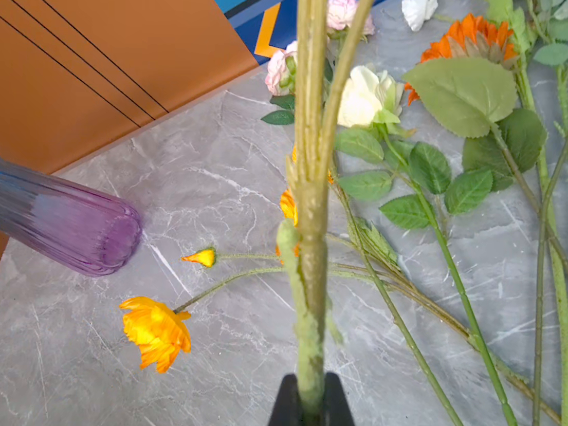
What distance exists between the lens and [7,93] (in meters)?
0.622

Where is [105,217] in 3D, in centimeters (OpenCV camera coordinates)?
(-22.9, 0.3, 47.2)

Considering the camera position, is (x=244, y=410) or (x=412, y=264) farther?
(x=244, y=410)

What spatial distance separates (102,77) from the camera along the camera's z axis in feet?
1.960

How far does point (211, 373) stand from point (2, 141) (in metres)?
0.657

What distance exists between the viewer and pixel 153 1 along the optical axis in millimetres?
492

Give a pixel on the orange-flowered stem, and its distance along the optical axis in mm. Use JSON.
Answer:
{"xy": [311, 269], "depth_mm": 75}

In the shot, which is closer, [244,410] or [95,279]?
[244,410]

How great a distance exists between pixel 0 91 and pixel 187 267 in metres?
0.479

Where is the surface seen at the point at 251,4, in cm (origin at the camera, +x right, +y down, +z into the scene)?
(-4.6, -28.5, 49.3)

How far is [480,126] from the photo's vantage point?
29.3 cm

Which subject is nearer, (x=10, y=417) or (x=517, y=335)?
(x=517, y=335)

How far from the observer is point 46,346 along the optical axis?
1.708 ft

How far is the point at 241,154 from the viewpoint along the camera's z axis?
47.6 cm

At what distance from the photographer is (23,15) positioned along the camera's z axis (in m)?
0.507

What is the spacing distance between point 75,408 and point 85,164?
42.6 centimetres

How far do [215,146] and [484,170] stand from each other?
0.361m

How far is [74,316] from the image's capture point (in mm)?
516
